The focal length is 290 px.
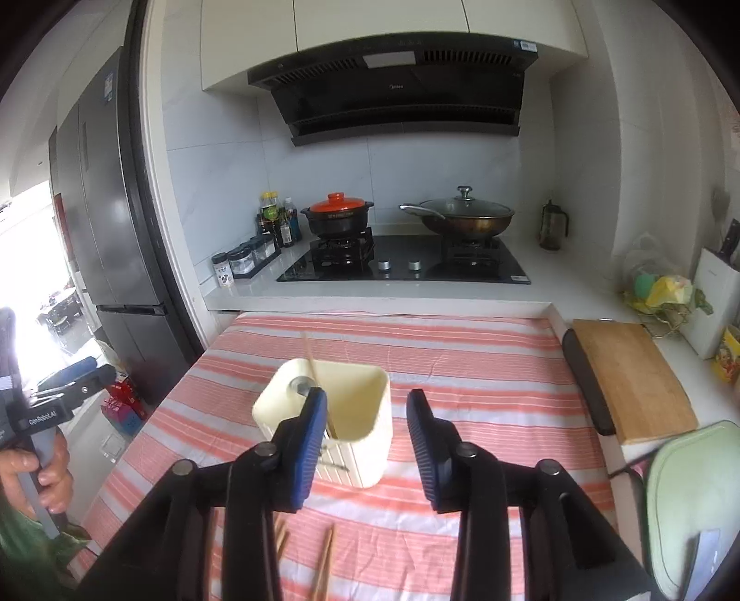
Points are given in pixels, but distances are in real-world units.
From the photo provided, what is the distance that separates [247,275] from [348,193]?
0.556 metres

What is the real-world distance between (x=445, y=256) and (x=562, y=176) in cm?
62.4

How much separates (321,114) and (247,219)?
1.693 ft

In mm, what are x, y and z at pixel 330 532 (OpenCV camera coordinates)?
(-45, 278, 292)

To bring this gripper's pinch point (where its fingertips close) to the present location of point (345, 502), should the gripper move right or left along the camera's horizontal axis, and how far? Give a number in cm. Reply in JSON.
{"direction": "left", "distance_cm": 2.8}

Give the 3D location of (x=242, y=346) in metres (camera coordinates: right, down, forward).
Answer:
(-0.309, 0.066, 0.668)

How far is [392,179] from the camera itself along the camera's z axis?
41.91 inches

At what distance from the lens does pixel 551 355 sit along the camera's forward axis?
1.710 feet

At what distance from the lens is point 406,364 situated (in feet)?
1.851

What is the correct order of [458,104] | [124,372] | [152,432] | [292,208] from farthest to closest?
[124,372], [292,208], [458,104], [152,432]

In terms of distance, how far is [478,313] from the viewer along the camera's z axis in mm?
660

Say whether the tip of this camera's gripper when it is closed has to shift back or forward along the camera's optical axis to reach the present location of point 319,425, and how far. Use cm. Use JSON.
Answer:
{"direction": "back", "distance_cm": 2.9}

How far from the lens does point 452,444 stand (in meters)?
0.080

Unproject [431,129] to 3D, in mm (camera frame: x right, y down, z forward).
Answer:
(246, -703, 859)

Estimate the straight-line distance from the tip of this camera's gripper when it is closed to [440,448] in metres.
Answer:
0.056

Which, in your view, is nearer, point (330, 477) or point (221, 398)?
point (330, 477)

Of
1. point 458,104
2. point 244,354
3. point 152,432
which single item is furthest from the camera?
point 458,104

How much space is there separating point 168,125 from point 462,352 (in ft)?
3.397

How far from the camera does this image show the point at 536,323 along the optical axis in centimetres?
61.9

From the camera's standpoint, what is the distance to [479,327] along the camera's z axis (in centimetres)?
63.7

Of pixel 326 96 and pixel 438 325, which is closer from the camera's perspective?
pixel 438 325

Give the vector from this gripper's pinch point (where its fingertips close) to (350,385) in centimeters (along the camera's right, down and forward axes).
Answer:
(-2.2, 6.0, 28.1)

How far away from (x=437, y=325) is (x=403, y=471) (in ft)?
1.256

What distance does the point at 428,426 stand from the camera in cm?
9.0

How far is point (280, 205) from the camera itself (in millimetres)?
1158

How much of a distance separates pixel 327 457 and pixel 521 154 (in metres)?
1.205

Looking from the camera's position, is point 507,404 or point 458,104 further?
point 458,104
